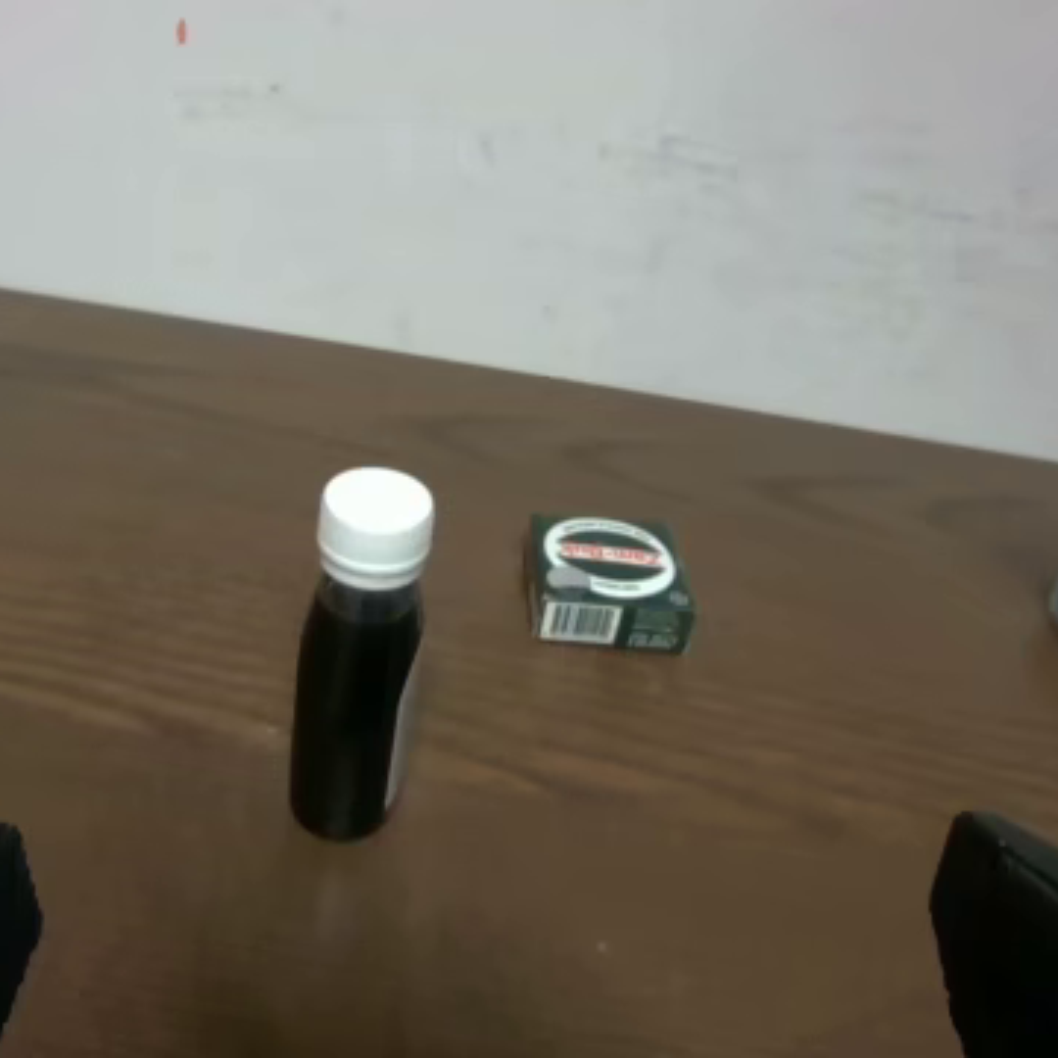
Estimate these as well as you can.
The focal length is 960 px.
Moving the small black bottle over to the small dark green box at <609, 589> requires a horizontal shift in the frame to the right.
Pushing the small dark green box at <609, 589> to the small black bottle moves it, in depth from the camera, closer
